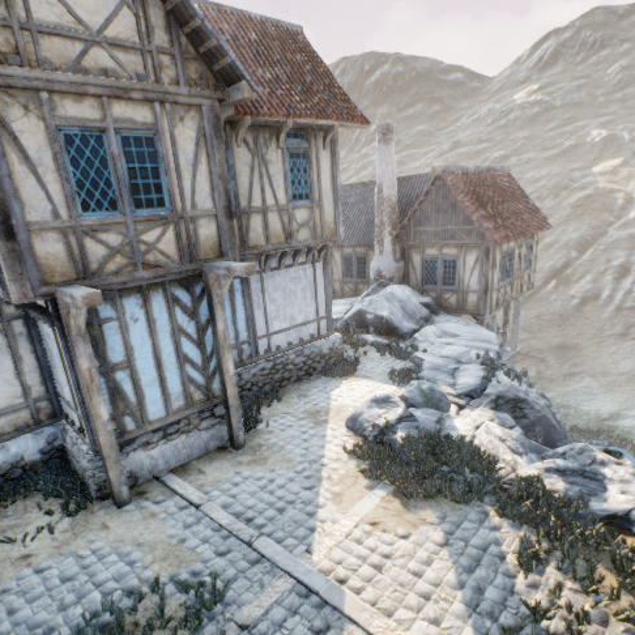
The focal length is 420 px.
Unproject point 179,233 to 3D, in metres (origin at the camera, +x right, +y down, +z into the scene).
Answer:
(-2.59, -1.54, 7.89)

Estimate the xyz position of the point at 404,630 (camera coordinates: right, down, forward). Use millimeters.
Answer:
(1042, 3762, 4734)

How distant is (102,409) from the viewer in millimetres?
6915

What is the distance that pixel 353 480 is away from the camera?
25.4 ft

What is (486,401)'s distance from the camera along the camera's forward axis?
10.4 metres

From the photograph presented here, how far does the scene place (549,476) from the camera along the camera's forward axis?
723 cm

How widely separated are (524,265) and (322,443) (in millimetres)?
16278

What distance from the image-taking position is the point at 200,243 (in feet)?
27.1

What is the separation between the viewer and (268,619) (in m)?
5.00

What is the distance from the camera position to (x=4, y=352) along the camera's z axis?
8.03m

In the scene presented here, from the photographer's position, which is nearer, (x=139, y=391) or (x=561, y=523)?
(x=561, y=523)

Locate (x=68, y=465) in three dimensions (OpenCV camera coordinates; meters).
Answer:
(-5.33, 3.19, 8.47)

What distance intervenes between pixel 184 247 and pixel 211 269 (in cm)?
66

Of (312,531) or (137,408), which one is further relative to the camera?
(137,408)

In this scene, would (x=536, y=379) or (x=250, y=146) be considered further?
(x=536, y=379)

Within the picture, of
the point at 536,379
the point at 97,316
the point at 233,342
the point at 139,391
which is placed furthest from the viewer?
the point at 536,379

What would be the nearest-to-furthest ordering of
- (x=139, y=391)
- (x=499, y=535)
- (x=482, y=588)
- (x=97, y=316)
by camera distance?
(x=482, y=588) → (x=499, y=535) → (x=97, y=316) → (x=139, y=391)

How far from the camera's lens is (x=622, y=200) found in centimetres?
4961

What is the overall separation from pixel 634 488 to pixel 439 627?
4067 millimetres

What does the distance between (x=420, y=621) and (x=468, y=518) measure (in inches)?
83.3

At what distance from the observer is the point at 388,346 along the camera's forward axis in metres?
14.9

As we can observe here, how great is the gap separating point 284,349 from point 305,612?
25.7 feet

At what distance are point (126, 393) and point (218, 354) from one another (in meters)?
1.92
